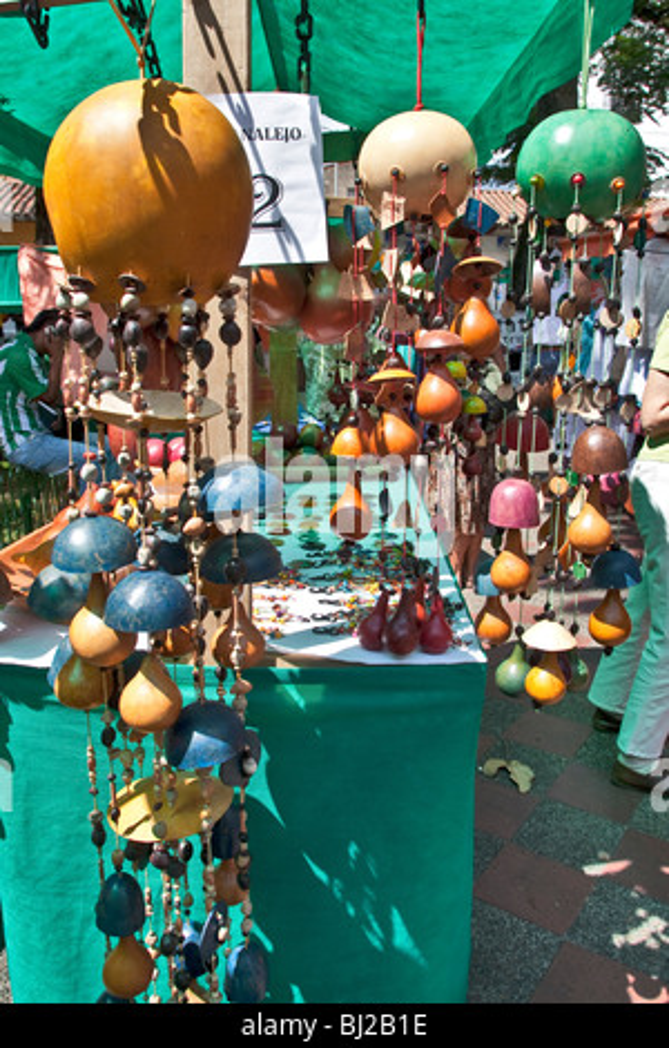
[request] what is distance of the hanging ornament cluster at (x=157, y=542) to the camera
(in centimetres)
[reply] It's about 121.9 centimetres away.
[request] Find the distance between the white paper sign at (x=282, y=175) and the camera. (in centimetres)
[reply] The white paper sign at (x=282, y=175) sits about 150.3 centimetres away.
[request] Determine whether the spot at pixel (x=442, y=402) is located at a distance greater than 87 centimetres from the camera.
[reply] Yes
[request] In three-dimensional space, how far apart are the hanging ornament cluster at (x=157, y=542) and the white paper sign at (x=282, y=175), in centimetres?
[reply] roughly 62.0 centimetres
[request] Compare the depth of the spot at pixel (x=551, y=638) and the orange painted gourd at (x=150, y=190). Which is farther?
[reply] The spot at pixel (x=551, y=638) is the more distant one.
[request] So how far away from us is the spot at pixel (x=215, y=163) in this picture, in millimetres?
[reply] Somewhere near 1126 millimetres.
